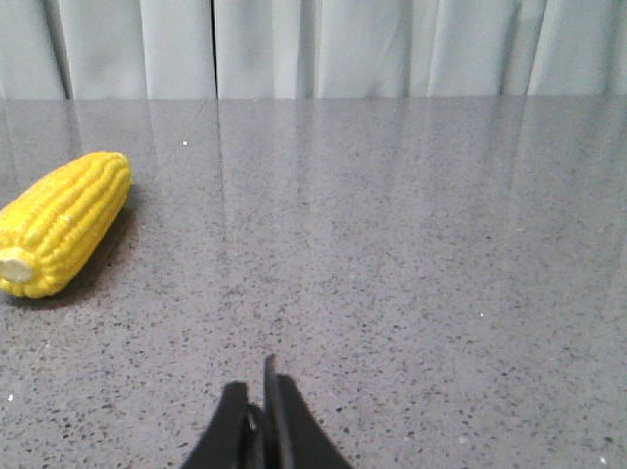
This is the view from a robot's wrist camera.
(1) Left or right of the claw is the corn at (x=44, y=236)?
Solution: left
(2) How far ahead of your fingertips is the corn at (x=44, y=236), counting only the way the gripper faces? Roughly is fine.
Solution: 7 in
